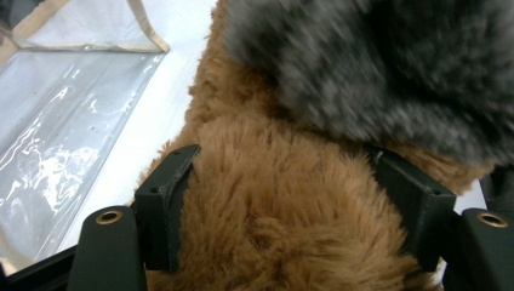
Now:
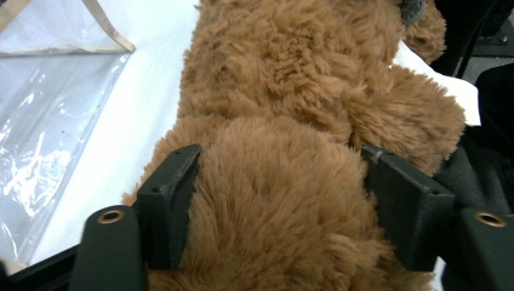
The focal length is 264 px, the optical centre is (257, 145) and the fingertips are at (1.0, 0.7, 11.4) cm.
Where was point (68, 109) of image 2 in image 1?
[99, 106]
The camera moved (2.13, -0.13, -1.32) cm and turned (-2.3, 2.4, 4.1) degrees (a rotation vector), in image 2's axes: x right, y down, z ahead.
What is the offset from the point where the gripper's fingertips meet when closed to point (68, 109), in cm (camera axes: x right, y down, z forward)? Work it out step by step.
Match in image 1: (99, 106)
Lens distortion: small
Corrected for the turn = (99, 106) rotated by (2.3, -2.4, -4.1) degrees = (80, 106)
Parallax in x = 80 − 68 = 12 px
Pixels from centre = 80 − 257 = -177 px
Depth = (focal length × move right − pixels from centre × move ahead) ÷ parallax = (264 × 2.13 − (-177) × (-1.32)) ÷ 12 = (562.32 − 233.64) ÷ 12 = 328.68 ÷ 12 = 27.4 cm
Right of the camera ≈ -19.8 cm
Down from the camera ≈ -3.8 cm
Offset = (right, down, depth) − fingertips = (-19.8, -3.8, 27.4) − (1.0, 0.7, 11.4) = (-20.8, -4.5, 16.0) cm
Is that point where the fingertips would close? no
